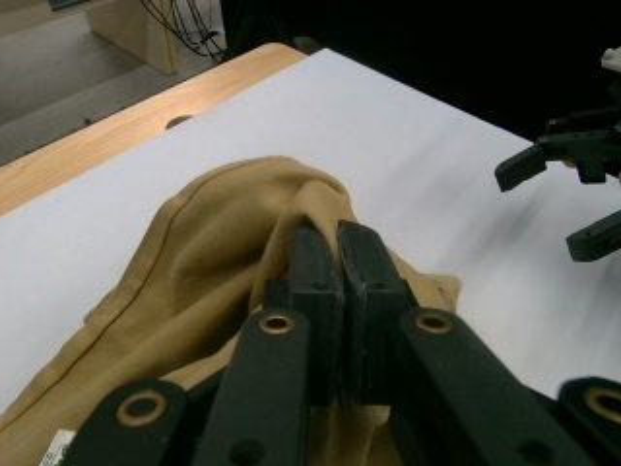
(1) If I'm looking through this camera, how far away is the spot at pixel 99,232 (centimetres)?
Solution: 37
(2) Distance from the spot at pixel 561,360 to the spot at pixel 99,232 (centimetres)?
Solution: 39
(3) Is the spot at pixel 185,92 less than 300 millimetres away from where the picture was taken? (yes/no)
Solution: No.
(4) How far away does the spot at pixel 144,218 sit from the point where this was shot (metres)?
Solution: 0.38
